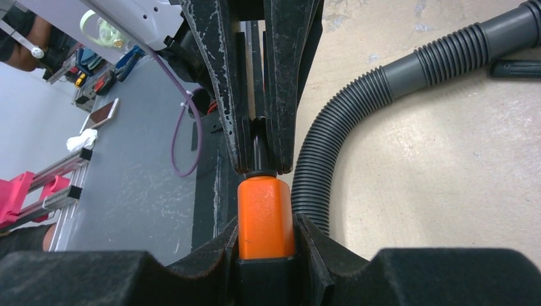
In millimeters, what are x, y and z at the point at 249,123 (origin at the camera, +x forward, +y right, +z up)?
(99, -9, 12)

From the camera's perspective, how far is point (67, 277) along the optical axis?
31mm

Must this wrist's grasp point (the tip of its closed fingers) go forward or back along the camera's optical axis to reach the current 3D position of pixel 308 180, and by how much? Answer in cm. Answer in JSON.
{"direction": "forward", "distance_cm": 17.4}

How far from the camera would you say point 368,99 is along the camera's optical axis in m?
0.325

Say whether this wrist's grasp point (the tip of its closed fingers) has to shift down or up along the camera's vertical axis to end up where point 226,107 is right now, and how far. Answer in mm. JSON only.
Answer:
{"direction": "up", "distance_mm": 53}

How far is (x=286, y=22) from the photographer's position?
0.280 ft

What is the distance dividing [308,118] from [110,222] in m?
0.459

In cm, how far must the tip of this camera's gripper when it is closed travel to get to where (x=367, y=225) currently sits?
19.3

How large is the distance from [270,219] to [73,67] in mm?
1597

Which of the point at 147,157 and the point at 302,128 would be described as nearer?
the point at 302,128

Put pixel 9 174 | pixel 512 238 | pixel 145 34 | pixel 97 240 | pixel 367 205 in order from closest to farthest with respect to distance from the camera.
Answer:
1. pixel 512 238
2. pixel 367 205
3. pixel 145 34
4. pixel 97 240
5. pixel 9 174

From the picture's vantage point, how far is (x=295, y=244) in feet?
0.313

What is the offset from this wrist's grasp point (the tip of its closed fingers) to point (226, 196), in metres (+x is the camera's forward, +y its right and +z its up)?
(0.278, -0.072, -0.025)

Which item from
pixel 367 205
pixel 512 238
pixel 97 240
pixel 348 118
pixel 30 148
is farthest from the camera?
pixel 30 148

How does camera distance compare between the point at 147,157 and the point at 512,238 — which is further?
the point at 147,157

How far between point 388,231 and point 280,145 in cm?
23.7

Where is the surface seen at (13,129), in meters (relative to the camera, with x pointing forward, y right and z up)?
(2.177, -2.086, 0.217)

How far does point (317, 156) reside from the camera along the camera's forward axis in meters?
0.328

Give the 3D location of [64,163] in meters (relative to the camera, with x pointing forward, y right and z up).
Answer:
(0.750, -0.577, -0.020)

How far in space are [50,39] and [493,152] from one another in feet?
5.922

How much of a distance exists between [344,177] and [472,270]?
1.033ft

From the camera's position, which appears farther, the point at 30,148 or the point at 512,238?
the point at 30,148

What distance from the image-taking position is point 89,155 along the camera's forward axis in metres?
0.734

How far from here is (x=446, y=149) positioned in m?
0.291

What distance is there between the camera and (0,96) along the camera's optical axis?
2.180 meters

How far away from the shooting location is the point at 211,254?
0.085 metres

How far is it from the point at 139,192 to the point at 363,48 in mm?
486
